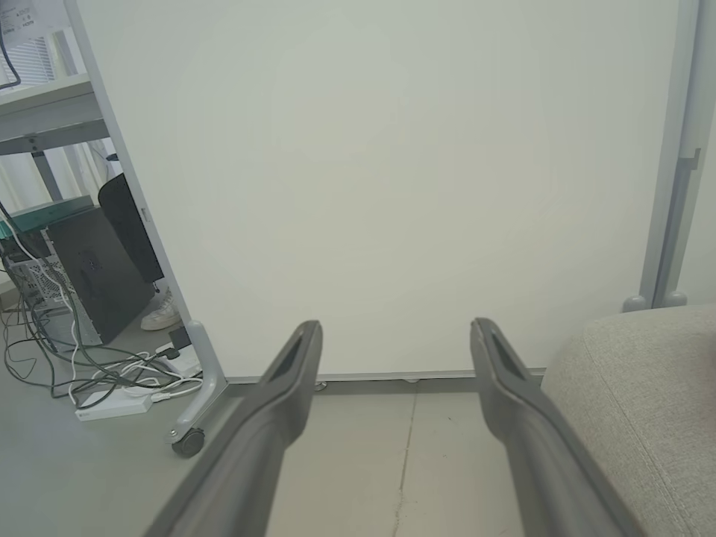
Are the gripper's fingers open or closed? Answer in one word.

Open

Compare the depth of the spot at (94, 277) and point (710, 512); which is closer to the camera?

Point (710, 512).

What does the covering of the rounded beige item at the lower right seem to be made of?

It seems to be made of woven fabric.

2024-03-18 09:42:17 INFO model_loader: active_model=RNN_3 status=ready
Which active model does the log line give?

The active model in the log line is RNN_3.

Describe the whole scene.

Two grey gripper fingers point toward a large white panel in a grey frame, which stands on a pale floor with a crack in it. On the left, a desk, a dark boxy machine and a tangle of cables and power strips can be seen behind the panel. A beige padded item fills the lower right corner.

